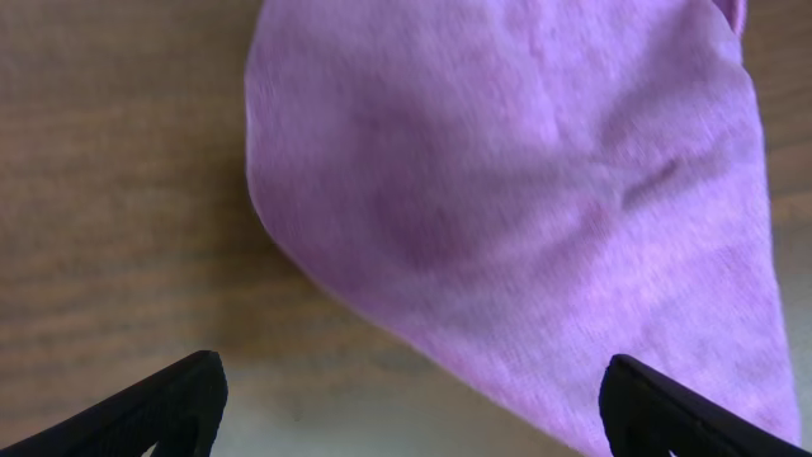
Query: Where does the purple cloth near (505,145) sit, left or right, with respect to the gripper?
Result: right
Query: find the forward offset of the purple cloth from the fingertips along the tool axis
Use metres. Leave out the unit.
Result: 0.113
Query: What vertical correction in the tool frame aligns the tool tip with the purple cloth? Use metres. Leave out the unit. Use signs: + is down.
Result: -0.024
